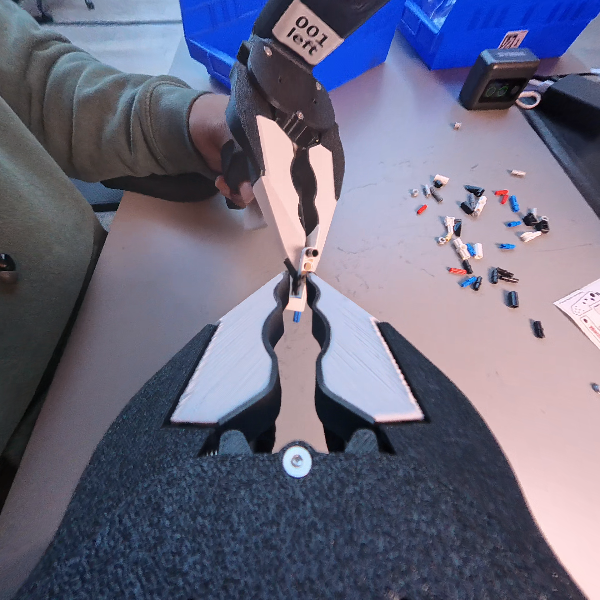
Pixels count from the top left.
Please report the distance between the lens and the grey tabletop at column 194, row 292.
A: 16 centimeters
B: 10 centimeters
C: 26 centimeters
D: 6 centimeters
C
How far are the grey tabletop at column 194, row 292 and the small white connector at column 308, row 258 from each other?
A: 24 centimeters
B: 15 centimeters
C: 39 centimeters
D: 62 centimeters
B
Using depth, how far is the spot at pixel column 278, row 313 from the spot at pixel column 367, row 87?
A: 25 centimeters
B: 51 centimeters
B
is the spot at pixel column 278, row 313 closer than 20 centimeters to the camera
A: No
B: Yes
B
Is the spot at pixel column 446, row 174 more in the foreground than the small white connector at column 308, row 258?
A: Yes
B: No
B
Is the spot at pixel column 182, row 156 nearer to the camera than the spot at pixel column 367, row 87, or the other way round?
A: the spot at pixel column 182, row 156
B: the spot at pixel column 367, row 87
A
